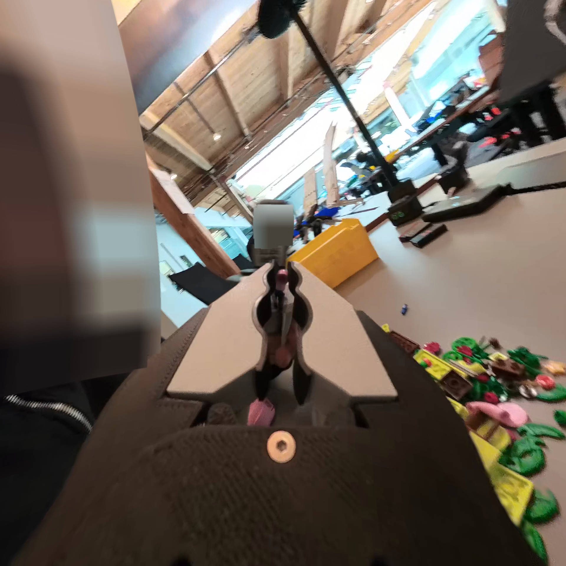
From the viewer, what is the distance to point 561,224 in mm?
265

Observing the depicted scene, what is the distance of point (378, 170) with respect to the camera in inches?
159.94

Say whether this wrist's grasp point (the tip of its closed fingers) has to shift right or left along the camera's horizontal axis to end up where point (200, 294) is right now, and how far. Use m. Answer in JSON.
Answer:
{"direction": "left", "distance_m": 0.472}

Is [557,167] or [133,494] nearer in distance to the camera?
[133,494]

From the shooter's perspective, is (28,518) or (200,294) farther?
(200,294)

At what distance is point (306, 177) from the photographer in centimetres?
264.1

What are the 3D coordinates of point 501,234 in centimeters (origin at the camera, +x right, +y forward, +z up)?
(29.3, 31.8, 6.5)

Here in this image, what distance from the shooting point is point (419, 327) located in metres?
0.275

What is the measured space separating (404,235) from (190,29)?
2.582 meters

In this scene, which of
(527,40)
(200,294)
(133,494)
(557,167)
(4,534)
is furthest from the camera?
(200,294)

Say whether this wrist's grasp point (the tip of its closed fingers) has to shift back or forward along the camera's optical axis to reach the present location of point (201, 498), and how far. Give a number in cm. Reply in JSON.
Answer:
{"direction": "back", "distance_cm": 11.0}

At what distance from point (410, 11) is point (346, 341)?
7.939 m

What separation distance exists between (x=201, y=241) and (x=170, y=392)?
2.084m

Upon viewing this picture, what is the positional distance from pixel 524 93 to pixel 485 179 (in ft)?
1.024

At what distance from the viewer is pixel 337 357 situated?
7.4cm

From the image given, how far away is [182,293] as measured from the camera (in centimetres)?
463.3

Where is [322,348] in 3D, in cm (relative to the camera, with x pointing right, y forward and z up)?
(1.3, 7.7, -2.1)

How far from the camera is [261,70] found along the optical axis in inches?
171.28

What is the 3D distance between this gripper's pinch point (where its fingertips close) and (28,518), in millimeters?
282

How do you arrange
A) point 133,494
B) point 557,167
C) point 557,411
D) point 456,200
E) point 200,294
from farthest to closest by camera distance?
point 200,294
point 456,200
point 557,167
point 557,411
point 133,494

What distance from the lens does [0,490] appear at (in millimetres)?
183

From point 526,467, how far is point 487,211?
40.3cm

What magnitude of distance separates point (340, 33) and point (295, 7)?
464.0 cm

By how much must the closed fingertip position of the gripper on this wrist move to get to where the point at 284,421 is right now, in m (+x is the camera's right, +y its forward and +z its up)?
(0.001, 0.138, -0.184)

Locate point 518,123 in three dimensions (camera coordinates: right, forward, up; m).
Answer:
(1.834, 1.847, 1.237)

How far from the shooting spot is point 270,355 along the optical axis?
26.9 centimetres

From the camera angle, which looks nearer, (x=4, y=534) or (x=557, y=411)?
(x=557, y=411)
